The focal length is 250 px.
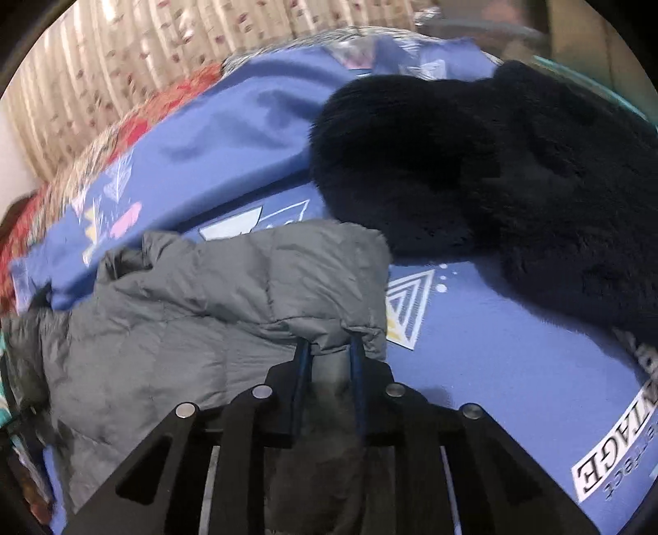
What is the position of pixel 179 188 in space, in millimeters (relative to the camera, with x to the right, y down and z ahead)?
(-205, -124, 280)

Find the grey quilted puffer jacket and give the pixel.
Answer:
(185,321)

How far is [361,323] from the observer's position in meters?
0.12

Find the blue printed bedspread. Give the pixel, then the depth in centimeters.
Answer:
(473,362), 13.8 centimeters

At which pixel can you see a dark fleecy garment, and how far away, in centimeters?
(494,165), 13.3 centimeters

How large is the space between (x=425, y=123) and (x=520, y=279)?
129 millimetres

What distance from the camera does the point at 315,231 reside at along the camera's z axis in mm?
143

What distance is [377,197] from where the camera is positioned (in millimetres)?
184

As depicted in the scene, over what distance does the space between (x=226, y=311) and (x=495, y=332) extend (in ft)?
0.57

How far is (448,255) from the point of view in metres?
0.18

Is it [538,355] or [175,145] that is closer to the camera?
[538,355]

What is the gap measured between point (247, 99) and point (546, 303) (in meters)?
0.40

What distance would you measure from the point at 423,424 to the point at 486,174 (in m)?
0.16

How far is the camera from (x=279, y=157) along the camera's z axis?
278 mm

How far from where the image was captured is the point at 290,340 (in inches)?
4.99

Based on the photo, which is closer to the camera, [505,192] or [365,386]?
[365,386]

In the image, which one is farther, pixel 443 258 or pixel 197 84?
pixel 197 84

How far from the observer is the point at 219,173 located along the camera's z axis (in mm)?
279

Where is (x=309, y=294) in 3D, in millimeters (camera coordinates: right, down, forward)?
(-11, 7, 125)

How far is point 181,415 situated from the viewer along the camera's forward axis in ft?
0.20
